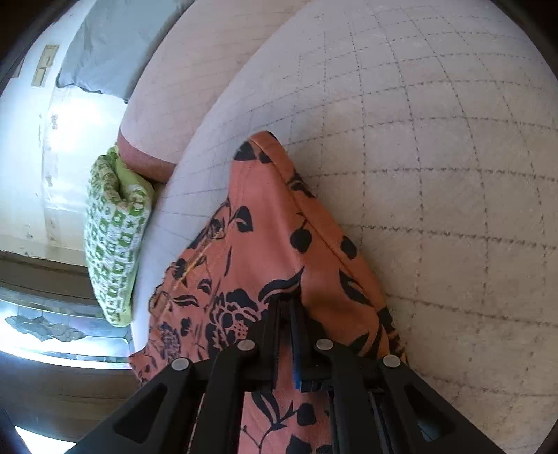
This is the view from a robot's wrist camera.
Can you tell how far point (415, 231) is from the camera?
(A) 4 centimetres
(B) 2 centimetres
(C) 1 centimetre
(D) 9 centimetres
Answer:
(D)
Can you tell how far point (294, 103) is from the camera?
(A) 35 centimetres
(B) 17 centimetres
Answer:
(B)
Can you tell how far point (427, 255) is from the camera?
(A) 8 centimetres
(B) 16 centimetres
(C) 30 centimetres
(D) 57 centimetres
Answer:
(A)
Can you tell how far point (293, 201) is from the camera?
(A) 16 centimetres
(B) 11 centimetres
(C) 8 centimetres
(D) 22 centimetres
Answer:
(B)
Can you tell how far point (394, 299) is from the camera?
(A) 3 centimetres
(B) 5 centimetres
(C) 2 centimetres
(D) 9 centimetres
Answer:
(D)
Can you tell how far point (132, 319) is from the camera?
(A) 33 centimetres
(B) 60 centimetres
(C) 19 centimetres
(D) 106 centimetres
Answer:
(B)
